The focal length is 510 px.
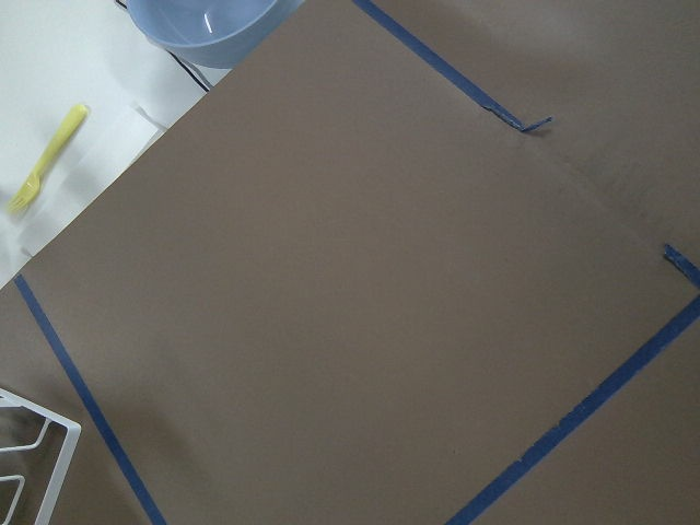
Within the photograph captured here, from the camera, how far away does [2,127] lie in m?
0.647

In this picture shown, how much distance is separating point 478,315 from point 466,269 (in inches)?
1.35

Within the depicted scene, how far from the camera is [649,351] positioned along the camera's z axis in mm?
328

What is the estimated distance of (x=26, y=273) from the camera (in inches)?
18.44

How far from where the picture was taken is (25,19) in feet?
2.227

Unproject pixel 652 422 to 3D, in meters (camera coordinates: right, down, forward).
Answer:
(0.190, 0.099, 0.319)

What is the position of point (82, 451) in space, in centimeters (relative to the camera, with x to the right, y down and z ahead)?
(-21.8, 15.1, 41.3)

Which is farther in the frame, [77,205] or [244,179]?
[77,205]

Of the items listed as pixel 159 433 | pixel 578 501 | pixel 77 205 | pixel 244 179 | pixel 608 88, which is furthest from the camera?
pixel 77 205

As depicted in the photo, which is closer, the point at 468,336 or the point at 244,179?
the point at 468,336

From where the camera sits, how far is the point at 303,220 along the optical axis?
410 millimetres

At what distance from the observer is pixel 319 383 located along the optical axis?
0.377m

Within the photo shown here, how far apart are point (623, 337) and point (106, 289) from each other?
40.8 cm

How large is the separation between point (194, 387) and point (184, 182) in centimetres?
17.8

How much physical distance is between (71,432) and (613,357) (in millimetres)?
413

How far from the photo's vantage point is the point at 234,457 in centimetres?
38.1

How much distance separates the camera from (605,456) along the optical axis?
1.053 feet

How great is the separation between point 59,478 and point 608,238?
45.9cm

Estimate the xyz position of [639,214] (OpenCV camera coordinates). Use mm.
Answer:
(198, -35, 349)

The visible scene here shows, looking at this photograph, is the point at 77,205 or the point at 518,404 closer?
the point at 518,404

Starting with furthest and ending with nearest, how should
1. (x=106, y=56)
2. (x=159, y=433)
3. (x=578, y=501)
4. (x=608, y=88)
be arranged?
(x=106, y=56), (x=159, y=433), (x=608, y=88), (x=578, y=501)

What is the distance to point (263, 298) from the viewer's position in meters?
0.404

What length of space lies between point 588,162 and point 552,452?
7.96 inches
